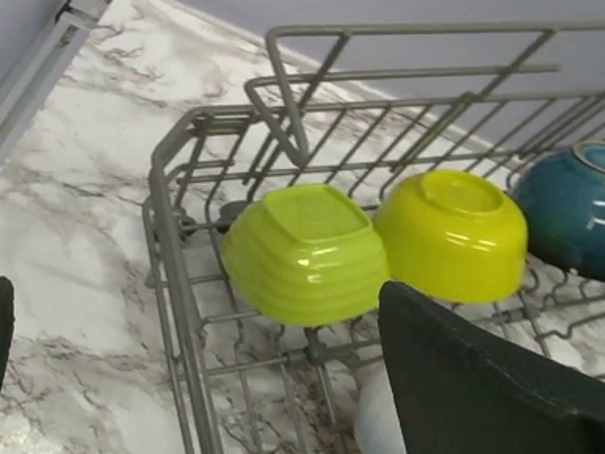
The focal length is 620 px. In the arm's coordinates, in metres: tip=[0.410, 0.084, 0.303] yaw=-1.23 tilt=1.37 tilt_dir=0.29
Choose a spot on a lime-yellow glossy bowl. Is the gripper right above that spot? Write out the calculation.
Lime-yellow glossy bowl: at (303, 252)
Going straight down, the gripper lands at: (94, 449)
Gap right in the picture ≈ 0.101 m
Gap up in the picture ≈ 0.098 m
Picture right, in the arm's axes = (cos(yaw), sin(yaw)) = (cos(-1.23), sin(-1.23)) = (0.334, -0.942)
Picture up, in the arm's axes = (-sin(yaw), cos(yaw)) = (0.942, 0.334)
Move = gap right × picture right + gap up × picture up = 0.101 × (0.334, -0.942) + 0.098 × (0.942, 0.334) = (0.126, -0.062) m
Target = tip + move = (0.410, 0.084) + (0.126, -0.062) = (0.536, 0.022) m
Distance to move = √(0.126² + (-0.062)²) = 0.140 m
Lined up (within 0.02 m)? 0.140 ≥ 0.02, so no
